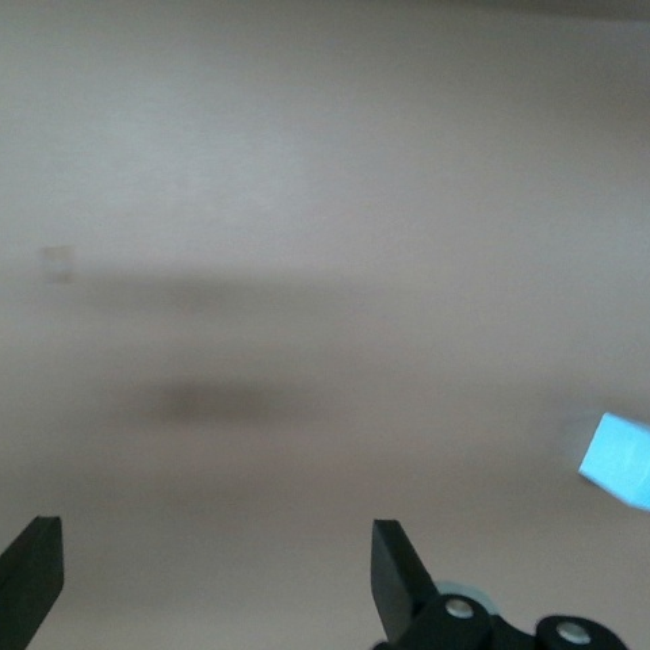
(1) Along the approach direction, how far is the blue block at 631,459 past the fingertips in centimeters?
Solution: 28.0 cm
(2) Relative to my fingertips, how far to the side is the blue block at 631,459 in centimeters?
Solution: Right by 33.8 cm
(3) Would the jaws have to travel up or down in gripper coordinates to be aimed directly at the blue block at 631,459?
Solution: Down
